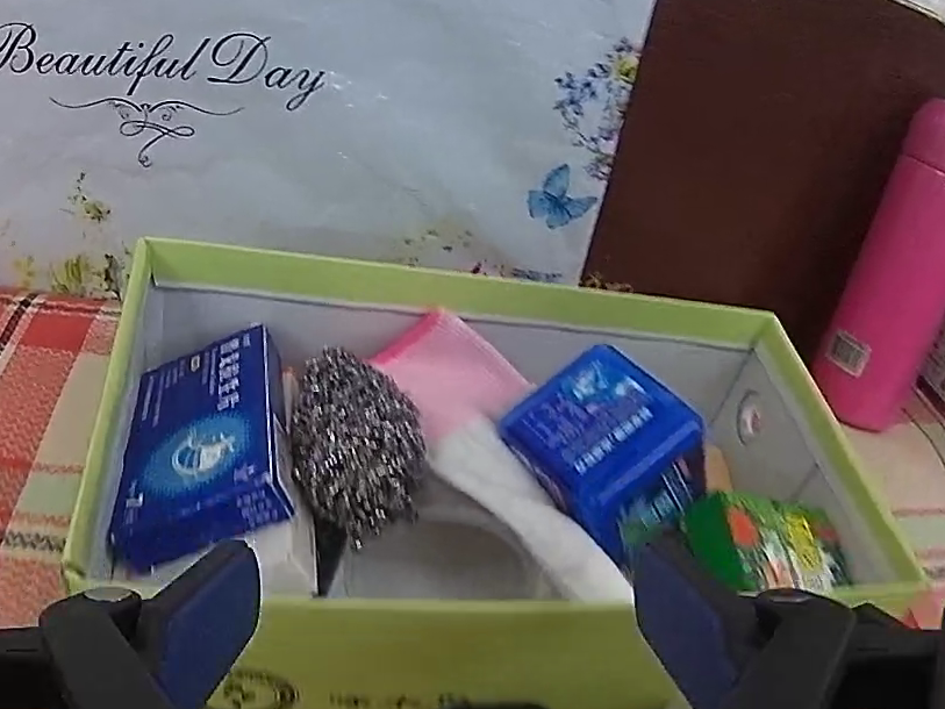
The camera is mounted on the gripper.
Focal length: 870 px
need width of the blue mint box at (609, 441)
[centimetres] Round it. Around 7 cm across.
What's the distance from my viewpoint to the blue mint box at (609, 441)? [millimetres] It's roughly 289 mm from the lens.
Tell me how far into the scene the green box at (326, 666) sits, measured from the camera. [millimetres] 233 mm or so.
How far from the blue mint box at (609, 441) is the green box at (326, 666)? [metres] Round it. About 0.12 m.
